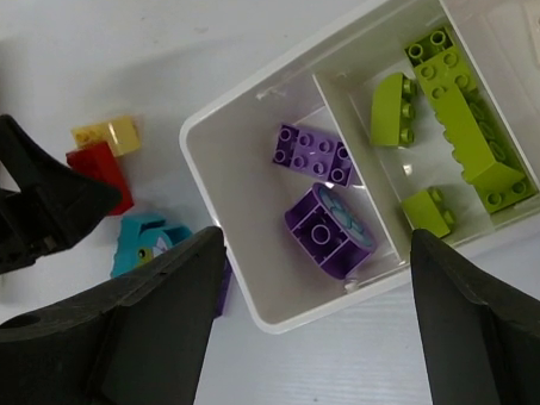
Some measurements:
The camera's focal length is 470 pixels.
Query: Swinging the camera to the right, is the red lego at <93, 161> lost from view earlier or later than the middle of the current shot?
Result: earlier
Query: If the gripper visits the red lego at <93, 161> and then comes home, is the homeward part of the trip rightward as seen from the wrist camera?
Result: yes
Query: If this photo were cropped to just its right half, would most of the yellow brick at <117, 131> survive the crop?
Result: no
